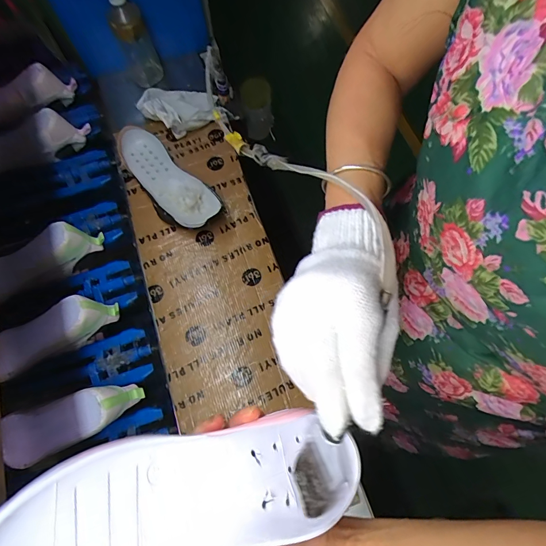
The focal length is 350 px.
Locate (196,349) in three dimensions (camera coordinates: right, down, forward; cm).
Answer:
(-12.7, 12.6, 57.6)

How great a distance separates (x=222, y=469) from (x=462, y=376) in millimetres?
226

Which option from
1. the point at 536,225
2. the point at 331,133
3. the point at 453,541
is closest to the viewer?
the point at 536,225

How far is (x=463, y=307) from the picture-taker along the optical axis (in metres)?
0.256

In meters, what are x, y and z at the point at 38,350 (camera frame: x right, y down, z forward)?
(-0.364, 0.121, 0.537)

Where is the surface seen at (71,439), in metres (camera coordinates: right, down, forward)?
(-0.288, 0.238, 0.492)

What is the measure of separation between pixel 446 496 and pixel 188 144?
1.454 m

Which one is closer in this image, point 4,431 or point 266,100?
point 4,431

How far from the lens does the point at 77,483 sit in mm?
194

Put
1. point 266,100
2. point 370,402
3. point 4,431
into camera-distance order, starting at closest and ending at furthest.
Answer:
point 370,402
point 4,431
point 266,100

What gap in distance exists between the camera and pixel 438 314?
1.065ft

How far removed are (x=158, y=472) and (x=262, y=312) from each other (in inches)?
15.47

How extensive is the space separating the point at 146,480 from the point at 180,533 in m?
0.038

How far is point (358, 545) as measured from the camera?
0.249m

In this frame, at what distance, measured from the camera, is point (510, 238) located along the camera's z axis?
18.8 centimetres

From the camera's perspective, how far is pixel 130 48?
2.207 feet

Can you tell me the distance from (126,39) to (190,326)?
1.764 ft

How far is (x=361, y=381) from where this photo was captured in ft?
0.711

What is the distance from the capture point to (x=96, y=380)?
1.937 feet

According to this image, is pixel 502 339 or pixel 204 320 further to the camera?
pixel 204 320

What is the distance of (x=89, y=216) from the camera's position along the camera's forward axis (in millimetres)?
688

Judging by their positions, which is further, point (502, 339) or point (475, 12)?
point (502, 339)

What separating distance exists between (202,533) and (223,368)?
352 mm
